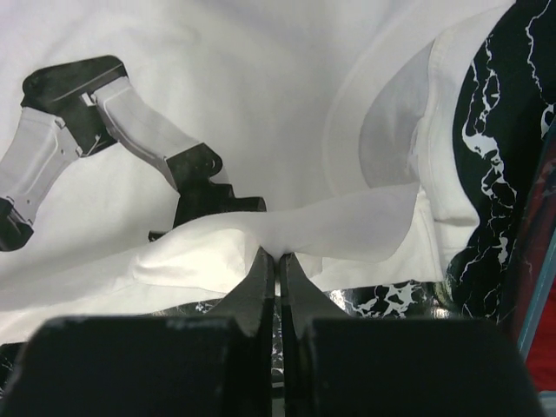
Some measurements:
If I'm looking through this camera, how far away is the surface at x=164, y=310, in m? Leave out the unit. 0.326
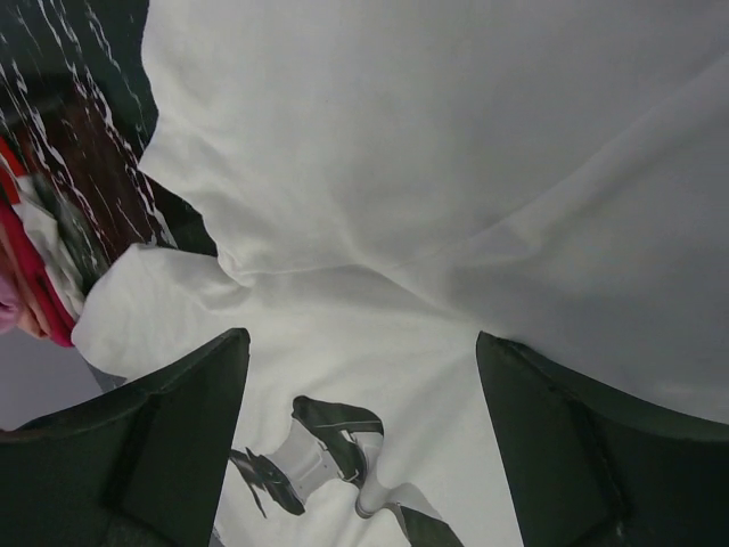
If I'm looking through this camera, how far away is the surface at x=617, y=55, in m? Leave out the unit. 0.094
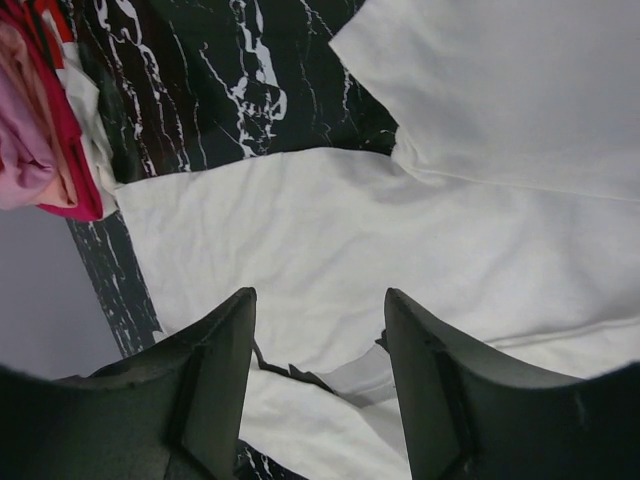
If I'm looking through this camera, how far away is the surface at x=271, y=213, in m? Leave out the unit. 0.302
